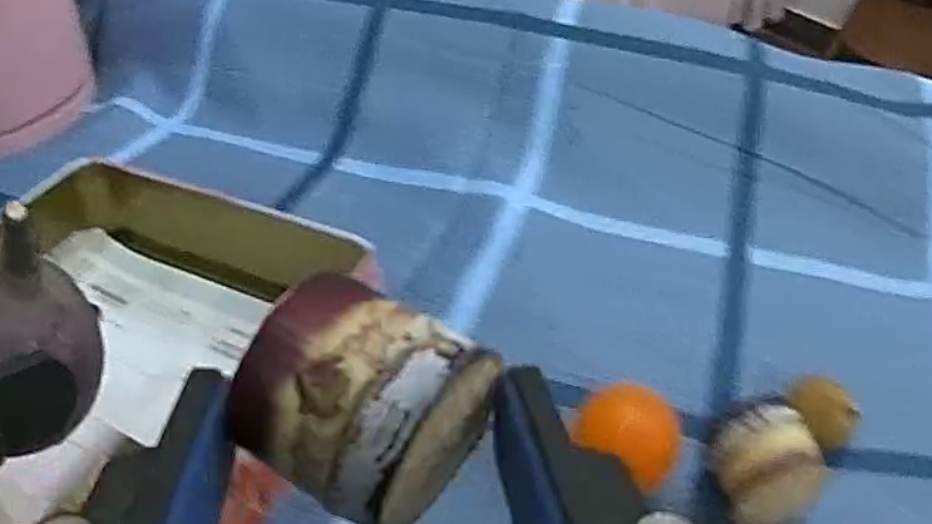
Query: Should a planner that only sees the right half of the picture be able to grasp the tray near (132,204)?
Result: No
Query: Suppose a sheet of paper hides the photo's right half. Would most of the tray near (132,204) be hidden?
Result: No
